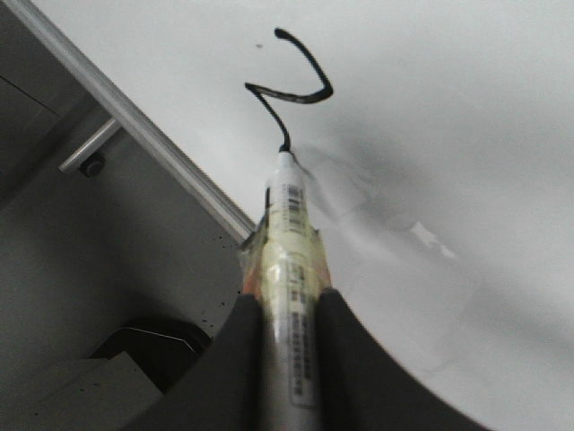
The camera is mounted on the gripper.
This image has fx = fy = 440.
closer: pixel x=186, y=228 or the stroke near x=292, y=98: stroke near x=292, y=98
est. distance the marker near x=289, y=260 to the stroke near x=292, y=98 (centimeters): 6.6
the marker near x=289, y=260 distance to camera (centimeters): 11.9
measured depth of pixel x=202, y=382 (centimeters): 7.4
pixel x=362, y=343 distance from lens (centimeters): 8.7
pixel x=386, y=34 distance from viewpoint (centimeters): 12.0
